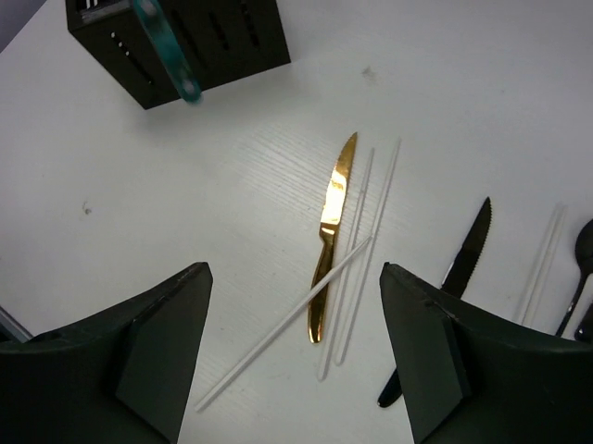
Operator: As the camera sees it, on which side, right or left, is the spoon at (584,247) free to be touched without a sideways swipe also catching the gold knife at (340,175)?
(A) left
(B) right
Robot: (B) right
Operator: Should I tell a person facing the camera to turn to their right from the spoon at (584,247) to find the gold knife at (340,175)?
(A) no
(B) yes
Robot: (B) yes
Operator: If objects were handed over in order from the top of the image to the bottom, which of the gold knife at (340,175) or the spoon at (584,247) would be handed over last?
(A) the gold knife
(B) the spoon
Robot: (B) the spoon
